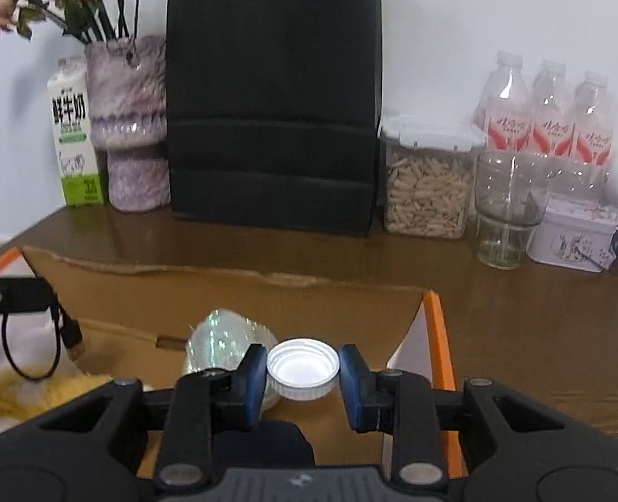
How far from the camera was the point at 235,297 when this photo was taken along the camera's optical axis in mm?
262

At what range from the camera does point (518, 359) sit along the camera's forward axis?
0.913ft

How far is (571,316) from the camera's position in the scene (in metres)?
0.324

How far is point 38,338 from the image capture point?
0.736 feet

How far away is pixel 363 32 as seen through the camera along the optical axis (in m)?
0.365

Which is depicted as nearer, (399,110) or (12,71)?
(399,110)

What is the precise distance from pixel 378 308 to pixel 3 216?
955 millimetres

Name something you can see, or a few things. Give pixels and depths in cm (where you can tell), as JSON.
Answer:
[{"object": "white bottle cap", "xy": [302, 367]}, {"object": "seed jar", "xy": [429, 185], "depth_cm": 43.2}, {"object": "black paper bag", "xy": [275, 91], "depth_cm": 42.1}, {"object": "shiny crumpled wrapper", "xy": [220, 339], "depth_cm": 21.6}, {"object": "table", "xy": [550, 355], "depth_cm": 28.0}, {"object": "vase", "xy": [132, 124], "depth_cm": 47.1}]

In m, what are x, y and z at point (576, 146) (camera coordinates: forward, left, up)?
(0.419, -0.334, 0.131)

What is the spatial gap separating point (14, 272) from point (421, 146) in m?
0.403

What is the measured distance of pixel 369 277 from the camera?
39.2 cm

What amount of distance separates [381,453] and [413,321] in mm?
84

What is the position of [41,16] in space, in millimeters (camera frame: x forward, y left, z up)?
(391, 355, 316)

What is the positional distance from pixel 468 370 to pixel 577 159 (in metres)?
0.334

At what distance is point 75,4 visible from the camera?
1.328ft

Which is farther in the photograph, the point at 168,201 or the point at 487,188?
the point at 168,201

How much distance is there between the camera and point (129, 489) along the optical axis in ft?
0.161

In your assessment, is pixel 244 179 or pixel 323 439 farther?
pixel 244 179
